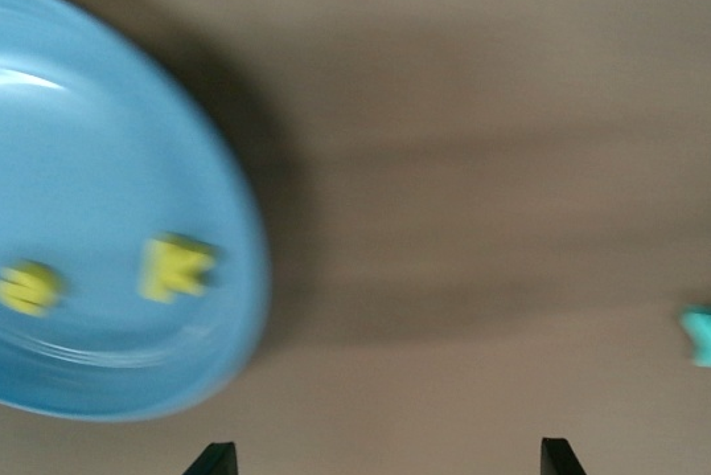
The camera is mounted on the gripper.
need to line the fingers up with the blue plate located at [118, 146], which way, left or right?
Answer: The answer is left.
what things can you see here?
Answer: there's a blue plate with two small yellow pieces on it, a small teal object at the right edge, and two dark gripper tips at the bottom.
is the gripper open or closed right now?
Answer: the gripper is open, with its two dark fingertips spread apart.
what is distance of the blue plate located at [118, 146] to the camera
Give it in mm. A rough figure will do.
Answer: 201mm, roughly.
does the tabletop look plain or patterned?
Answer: mostly plain brown with blurry darker streaks
